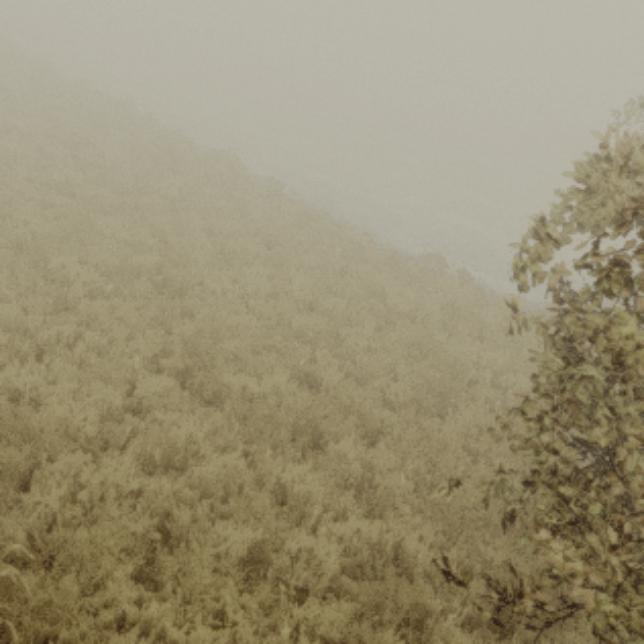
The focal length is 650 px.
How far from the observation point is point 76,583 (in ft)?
18.2

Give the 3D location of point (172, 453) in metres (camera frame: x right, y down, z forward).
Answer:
(-1.76, 1.48, 7.85)

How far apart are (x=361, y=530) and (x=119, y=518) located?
8.26 feet

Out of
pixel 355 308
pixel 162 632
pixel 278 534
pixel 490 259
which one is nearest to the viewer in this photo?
pixel 162 632

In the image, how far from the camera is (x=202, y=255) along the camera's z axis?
41.4ft

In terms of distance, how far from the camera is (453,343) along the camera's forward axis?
1258 centimetres

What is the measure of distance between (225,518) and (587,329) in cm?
447

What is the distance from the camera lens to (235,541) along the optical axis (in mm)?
6976

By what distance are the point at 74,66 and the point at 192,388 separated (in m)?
26.0

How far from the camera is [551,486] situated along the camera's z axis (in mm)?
6365

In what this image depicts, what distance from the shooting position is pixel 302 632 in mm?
6006

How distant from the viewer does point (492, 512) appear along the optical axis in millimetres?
8122

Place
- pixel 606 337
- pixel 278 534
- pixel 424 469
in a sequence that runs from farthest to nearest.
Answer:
pixel 424 469, pixel 278 534, pixel 606 337

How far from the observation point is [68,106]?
1912 cm

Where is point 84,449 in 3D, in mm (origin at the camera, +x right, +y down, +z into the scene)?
(-2743, 1416, 7709)

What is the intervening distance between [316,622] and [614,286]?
395cm

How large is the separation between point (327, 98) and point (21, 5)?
2532 centimetres

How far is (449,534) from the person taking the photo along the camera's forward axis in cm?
805

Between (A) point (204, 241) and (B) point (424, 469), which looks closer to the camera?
(B) point (424, 469)

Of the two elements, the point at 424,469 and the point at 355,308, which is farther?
the point at 355,308

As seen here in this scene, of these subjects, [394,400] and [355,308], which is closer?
[394,400]
